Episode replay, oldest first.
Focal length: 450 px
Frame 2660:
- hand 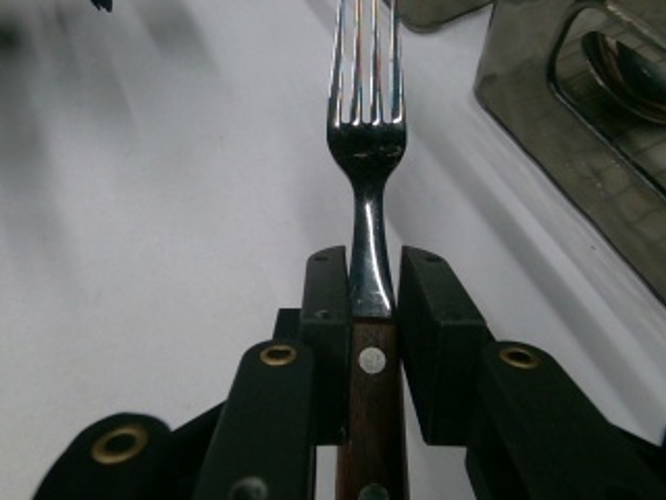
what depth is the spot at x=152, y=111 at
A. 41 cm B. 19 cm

B

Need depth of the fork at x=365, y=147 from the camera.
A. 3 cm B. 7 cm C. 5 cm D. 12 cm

D

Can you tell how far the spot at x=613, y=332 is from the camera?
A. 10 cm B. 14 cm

B

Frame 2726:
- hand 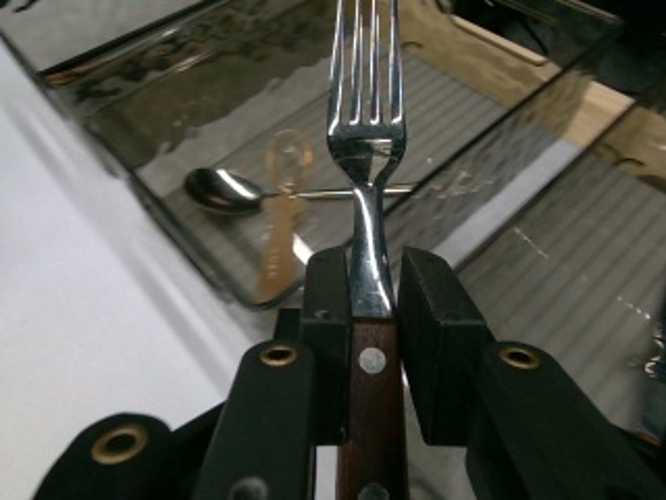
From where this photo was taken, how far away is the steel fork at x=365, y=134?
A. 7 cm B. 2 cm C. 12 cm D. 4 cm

C

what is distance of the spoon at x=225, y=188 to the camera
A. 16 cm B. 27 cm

B

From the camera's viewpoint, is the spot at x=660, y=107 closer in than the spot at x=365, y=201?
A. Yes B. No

B

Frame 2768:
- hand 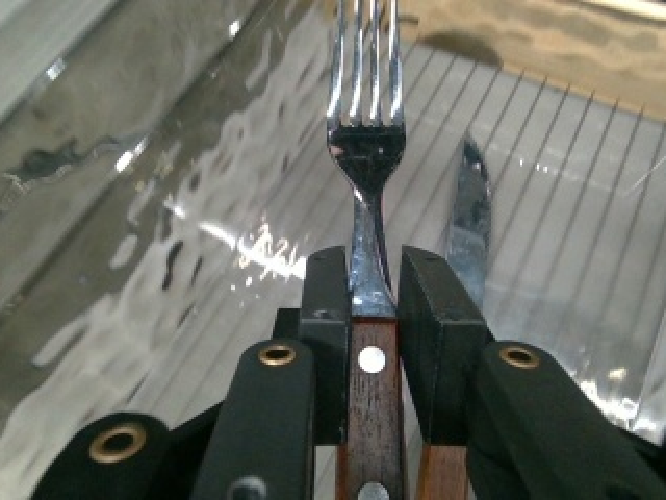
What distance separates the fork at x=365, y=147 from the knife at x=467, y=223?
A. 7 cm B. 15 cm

A

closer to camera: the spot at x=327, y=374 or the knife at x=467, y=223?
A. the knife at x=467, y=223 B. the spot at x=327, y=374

B

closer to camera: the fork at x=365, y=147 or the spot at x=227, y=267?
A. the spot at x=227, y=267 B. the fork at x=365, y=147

B

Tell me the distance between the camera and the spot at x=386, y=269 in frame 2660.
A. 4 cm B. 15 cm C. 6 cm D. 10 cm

D

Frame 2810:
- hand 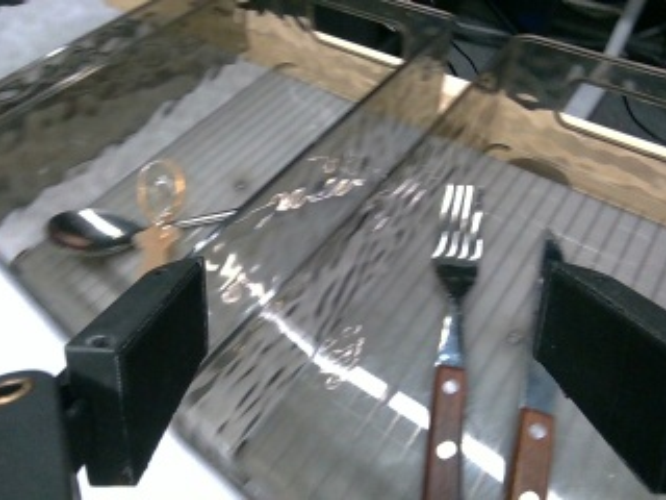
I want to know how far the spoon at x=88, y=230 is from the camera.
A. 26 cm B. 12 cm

A

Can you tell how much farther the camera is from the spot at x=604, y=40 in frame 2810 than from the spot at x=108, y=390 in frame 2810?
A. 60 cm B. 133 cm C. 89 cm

B

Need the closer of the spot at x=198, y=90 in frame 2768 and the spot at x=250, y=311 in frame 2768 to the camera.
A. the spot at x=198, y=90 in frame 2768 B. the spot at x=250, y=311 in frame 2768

A

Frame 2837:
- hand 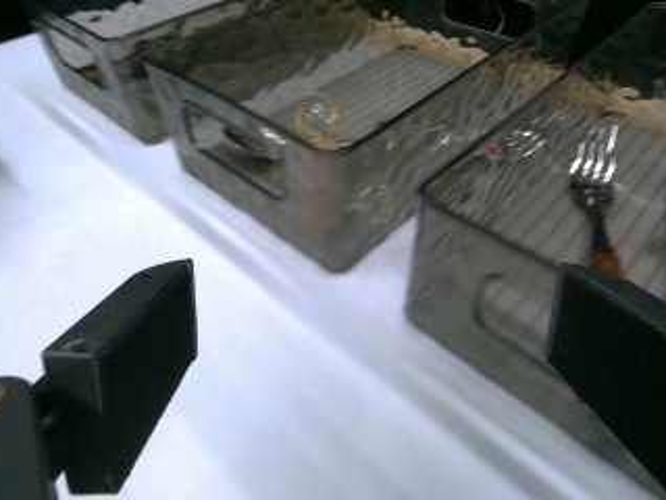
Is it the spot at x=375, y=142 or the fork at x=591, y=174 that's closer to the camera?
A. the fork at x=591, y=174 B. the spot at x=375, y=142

B

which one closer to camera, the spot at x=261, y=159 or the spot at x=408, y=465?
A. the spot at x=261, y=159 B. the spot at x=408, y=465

B

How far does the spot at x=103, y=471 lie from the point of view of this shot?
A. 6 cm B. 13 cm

A

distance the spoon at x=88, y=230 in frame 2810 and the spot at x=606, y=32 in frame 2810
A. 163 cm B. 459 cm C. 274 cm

A

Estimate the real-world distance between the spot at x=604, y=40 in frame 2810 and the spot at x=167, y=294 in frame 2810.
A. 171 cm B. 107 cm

A

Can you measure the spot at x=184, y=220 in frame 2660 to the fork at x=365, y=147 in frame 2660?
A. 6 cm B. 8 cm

B

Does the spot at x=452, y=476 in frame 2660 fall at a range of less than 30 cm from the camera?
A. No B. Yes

B

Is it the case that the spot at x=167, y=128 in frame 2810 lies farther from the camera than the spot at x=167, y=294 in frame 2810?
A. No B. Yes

B

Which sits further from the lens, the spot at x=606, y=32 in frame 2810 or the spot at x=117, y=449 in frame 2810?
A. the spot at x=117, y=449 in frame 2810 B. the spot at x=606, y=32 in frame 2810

B

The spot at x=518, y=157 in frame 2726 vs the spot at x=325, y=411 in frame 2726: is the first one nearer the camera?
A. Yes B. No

B

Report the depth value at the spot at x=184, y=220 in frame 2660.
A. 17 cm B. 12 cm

A

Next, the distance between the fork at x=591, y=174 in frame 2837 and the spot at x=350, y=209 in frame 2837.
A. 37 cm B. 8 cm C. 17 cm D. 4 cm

C

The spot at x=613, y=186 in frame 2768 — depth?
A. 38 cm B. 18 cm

B

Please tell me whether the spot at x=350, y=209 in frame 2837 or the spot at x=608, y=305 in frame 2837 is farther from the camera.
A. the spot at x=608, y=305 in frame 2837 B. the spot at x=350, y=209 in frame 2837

B

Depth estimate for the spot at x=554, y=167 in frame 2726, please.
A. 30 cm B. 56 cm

A

